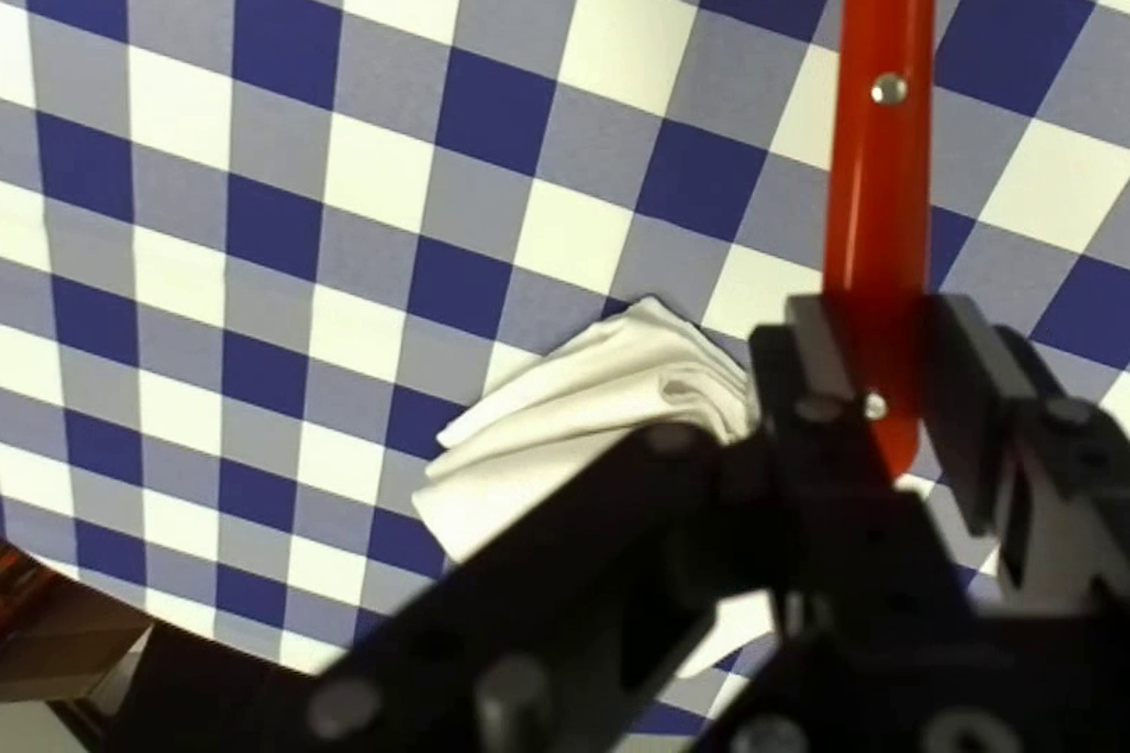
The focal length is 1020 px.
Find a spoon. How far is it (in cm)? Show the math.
Pixel: (880, 139)
Edges: (834, 108), (930, 113)
Size in pixels = sqrt((930 - 834)**2 + (113 - 108)**2) = 96 px
True size ~ 1.5 cm
Depth = focal length * true size / size in pixels = 1020 * 1.5 / 96 = 15.9 cm
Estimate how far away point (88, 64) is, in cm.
40.0
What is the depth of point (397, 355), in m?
0.460
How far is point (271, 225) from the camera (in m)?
0.430
